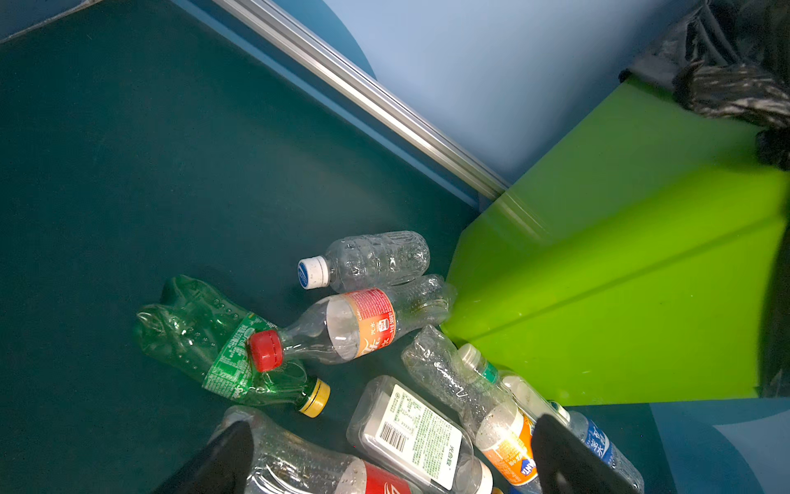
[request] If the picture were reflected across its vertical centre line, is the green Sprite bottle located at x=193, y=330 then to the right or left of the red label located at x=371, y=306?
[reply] Right.
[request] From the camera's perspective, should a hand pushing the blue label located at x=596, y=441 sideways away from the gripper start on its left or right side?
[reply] Left.
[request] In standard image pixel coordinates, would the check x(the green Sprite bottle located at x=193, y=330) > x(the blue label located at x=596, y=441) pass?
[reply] No.
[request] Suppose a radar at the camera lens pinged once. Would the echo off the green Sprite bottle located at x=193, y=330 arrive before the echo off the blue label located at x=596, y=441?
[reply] Yes.
